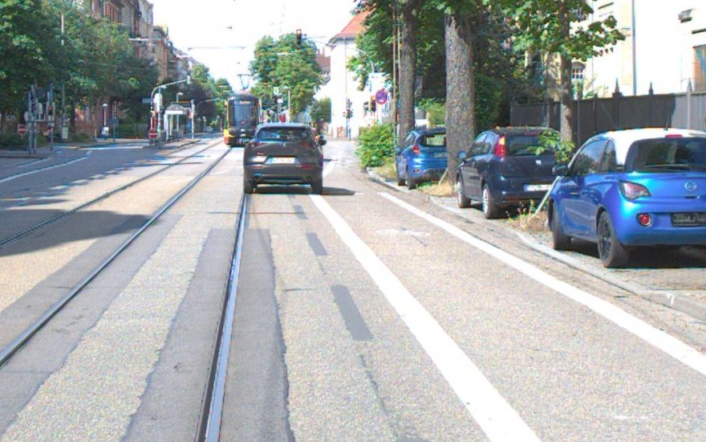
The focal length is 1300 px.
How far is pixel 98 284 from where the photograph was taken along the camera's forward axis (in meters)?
12.4

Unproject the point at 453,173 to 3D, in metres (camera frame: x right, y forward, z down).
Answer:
(2.21, 28.75, -1.01)

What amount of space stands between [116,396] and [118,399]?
42 mm

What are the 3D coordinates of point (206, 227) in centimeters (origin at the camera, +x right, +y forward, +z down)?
(-219, 1935, 9)

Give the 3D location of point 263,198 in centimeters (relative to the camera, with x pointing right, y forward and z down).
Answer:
(-186, 2701, -45)

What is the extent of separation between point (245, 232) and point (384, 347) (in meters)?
9.42

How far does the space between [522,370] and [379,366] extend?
2.94 ft

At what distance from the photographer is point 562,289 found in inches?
499

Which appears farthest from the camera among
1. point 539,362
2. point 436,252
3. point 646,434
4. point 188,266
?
point 436,252

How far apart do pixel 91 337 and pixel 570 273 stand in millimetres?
6479

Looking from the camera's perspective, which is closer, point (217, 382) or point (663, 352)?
point (217, 382)

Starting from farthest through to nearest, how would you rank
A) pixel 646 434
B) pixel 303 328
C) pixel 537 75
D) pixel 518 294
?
pixel 537 75, pixel 518 294, pixel 303 328, pixel 646 434

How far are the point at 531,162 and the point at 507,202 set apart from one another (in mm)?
760

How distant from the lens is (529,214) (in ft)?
66.8

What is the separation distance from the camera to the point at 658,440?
261 inches

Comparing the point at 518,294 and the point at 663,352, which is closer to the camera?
the point at 663,352

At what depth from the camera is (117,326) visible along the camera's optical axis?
9.79 m

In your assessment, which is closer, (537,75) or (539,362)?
(539,362)

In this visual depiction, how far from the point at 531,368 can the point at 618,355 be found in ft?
2.81

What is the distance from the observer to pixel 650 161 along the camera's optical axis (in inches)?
574

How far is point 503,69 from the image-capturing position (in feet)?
182

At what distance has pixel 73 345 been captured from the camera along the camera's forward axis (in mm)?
9002

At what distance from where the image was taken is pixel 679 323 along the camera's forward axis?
34.7 feet
